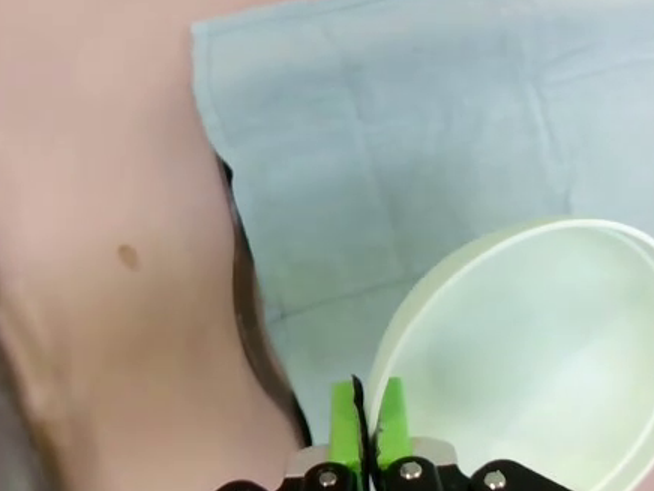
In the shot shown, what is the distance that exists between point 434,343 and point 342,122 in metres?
0.19

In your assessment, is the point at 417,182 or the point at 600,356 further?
the point at 417,182

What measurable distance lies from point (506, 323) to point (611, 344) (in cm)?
4.2

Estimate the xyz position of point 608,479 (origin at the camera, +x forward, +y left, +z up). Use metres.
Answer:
(0.170, -0.103, -0.087)

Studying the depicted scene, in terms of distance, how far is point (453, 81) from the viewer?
0.32 meters

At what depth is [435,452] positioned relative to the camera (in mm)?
114

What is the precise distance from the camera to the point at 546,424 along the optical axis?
168mm

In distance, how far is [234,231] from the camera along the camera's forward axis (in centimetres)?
31.7

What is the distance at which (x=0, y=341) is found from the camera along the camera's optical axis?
0.30 metres

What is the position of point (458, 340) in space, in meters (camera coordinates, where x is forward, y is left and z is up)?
(0.156, -0.039, -0.028)

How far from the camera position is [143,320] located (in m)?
0.32

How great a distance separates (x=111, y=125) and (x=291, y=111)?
0.11 m

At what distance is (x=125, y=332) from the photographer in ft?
1.04

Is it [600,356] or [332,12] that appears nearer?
[600,356]

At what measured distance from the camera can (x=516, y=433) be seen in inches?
6.57

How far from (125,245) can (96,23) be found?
0.14 m

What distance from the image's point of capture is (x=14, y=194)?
29.3cm

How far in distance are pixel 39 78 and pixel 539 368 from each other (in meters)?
0.30

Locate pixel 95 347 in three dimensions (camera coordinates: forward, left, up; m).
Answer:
(0.314, 0.143, -0.064)

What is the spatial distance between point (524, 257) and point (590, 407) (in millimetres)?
65
